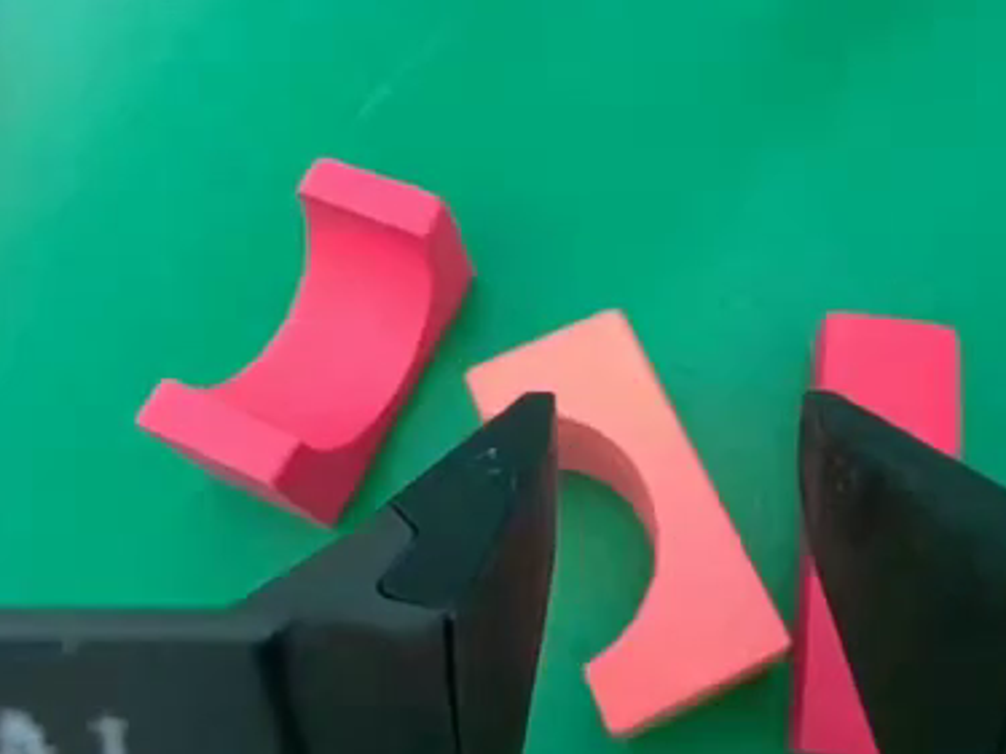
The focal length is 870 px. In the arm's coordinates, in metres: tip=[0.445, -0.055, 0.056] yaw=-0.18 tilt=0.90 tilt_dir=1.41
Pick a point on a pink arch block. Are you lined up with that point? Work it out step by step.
Pink arch block: pixel (693, 548)
Spot straight below the gripper: (666, 519)
Gap right in the image: about 0.004 m
Gap up in the image: about -0.004 m
Image right, in the arm's axes = (cos(yaw), sin(yaw)) = (cos(-0.18), sin(-0.18)) = (0.984, -0.179)
Image up, in the arm's axes = (-sin(yaw), cos(yaw)) = (0.179, 0.984)
Move = gap right * image right + gap up * image up = 0.004 * (0.984, -0.179) + (-0.004) * (0.179, 0.984) = (0.003, -0.005) m
Goal = tip + move = (0.445, -0.055) + (0.003, -0.005) = (0.448, -0.060) m
Distance to move = sqrt(0.003^2 + (-0.005)^2) = 0.006 m
Lined up (within 0.02 m)? 0.006 < 0.02, so yes
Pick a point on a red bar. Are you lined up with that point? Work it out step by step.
Red bar: pixel (886, 385)
Spot straight below the gripper: (666, 519)
Gap right in the image: about 0.039 m
Gap up in the image: about 0.024 m
Image right, in the arm's axes = (cos(yaw), sin(yaw)) = (cos(-0.18), sin(-0.18)) = (0.984, -0.179)
Image up, in the arm's axes = (-sin(yaw), cos(yaw)) = (0.179, 0.984)
Move = gap right * image right + gap up * image up = 0.039 * (0.984, -0.179) + 0.024 * (0.179, 0.984) = (0.043, 0.017) m
Goal = tip + move = (0.445, -0.055) + (0.043, 0.017) = (0.488, -0.038) m
Distance to move = sqrt(0.043^2 + 0.017^2) = 0.046 m
Lined up (within 0.02 m)? 0.046 >= 0.02, so no
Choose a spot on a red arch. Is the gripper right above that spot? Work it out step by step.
Red arch: pixel (309, 342)
Spot straight below the gripper: (666, 519)
Gap right in the image: about -0.068 m
Gap up in the image: about 0.040 m
Image right, in the arm's axes = (cos(yaw), sin(yaw)) = (cos(-0.18), sin(-0.18)) = (0.984, -0.179)
Image up, in the arm's axes = (-sin(yaw), cos(yaw)) = (0.179, 0.984)
Move = gap right * image right + gap up * image up = -0.068 * (0.984, -0.179) + 0.040 * (0.179, 0.984) = (-0.060, 0.052) m
Goal = tip + move = (0.445, -0.055) + (-0.060, 0.052) = (0.385, -0.003) m
Distance to move = sqrt((-0.060)^2 + 0.052^2) = 0.079 m
Lined up (within 0.02 m)? 0.079 >= 0.02, so no
